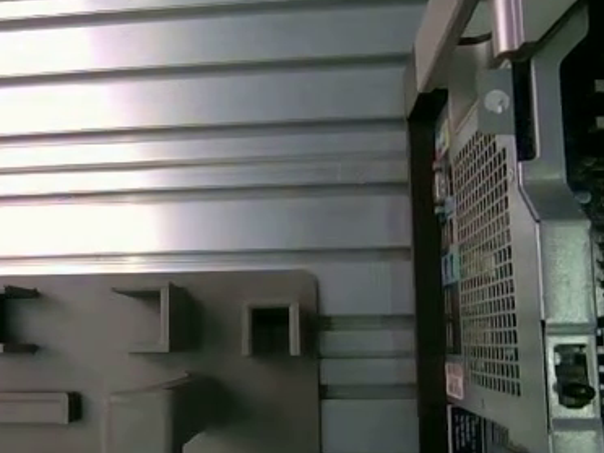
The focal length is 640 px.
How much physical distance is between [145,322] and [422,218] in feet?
0.56

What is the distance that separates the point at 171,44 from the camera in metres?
0.41

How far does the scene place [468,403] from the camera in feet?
1.00

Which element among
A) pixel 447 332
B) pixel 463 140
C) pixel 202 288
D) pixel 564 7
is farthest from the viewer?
pixel 202 288

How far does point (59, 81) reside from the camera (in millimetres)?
408

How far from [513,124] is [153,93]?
243mm

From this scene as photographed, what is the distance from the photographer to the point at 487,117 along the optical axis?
238 mm

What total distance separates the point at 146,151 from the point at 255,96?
0.08 metres

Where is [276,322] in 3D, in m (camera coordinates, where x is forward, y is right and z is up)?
(0.362, -0.015, -0.054)

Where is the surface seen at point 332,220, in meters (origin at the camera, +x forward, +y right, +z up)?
(0.389, 0.017, 0.003)

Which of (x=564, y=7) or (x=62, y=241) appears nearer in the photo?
(x=564, y=7)

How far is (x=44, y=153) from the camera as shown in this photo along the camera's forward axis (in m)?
0.40

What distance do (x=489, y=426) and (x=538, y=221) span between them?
0.551 feet

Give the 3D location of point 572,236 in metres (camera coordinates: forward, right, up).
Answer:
(0.214, 0.086, -0.003)

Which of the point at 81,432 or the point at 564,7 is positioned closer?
the point at 564,7

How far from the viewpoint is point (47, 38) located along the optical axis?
1.357ft

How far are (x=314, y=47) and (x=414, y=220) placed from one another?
12.6cm

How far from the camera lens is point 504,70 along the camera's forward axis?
240 millimetres

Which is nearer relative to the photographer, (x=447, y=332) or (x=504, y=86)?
(x=504, y=86)

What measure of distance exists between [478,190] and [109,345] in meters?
0.22

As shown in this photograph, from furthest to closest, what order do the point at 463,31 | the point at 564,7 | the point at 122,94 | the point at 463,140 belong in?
the point at 122,94 → the point at 463,140 → the point at 463,31 → the point at 564,7

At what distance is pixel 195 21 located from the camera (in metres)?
0.41

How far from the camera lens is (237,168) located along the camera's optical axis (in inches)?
15.57
